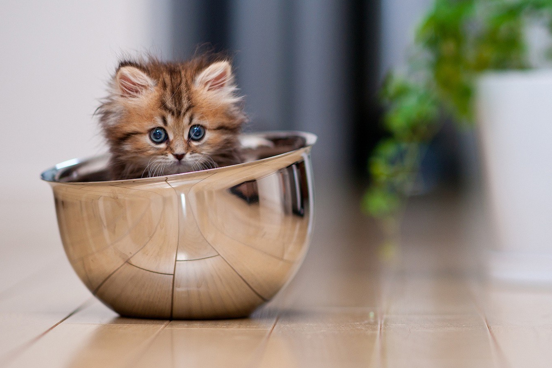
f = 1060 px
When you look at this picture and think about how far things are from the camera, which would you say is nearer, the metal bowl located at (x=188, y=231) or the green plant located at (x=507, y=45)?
The metal bowl.
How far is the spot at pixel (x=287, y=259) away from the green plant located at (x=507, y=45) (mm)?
383 mm.
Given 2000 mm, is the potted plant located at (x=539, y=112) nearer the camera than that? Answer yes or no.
Yes.
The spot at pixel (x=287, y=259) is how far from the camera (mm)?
830 mm.
